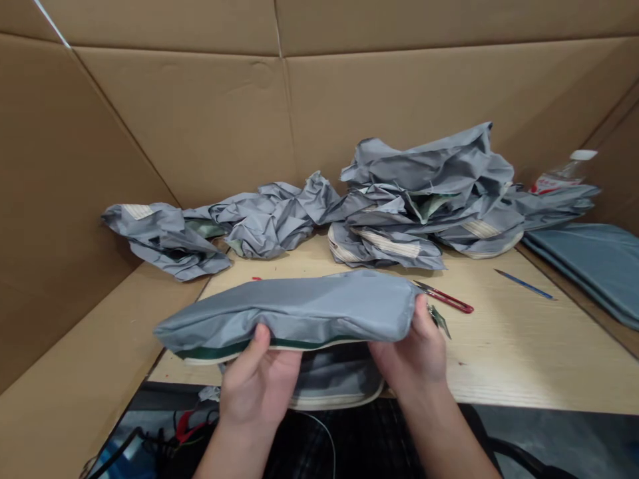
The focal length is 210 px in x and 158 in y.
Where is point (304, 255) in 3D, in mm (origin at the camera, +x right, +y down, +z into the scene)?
(-35, 49, 491)

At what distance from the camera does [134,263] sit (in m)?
0.46

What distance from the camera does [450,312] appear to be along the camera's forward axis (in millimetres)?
356

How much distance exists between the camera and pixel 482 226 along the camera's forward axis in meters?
0.41

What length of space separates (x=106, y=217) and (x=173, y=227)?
0.425 feet

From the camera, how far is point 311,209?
490 mm

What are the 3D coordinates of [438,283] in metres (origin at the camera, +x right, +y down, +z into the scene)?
(0.231, 0.114, 0.413)

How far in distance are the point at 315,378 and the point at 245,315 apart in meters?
0.16

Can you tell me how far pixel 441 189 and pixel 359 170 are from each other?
181 mm

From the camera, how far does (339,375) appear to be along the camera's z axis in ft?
0.78

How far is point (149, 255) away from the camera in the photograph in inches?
15.51

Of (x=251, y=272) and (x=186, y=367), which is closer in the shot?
(x=186, y=367)

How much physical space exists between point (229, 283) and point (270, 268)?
0.289 ft

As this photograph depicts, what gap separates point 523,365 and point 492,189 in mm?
344

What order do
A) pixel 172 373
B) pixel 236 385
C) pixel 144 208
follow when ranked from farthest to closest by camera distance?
pixel 144 208 → pixel 172 373 → pixel 236 385

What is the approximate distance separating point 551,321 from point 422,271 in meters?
0.21

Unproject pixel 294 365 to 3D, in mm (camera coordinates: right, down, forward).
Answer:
(-24, 159, 200)

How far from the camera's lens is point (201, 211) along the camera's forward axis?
1.598ft

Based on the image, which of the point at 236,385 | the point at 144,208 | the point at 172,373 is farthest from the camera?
the point at 144,208

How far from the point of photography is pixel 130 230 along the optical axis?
37.4 centimetres

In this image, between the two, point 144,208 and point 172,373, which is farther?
point 144,208

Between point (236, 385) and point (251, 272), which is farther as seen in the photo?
point (251, 272)

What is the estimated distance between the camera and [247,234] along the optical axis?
42.4 centimetres
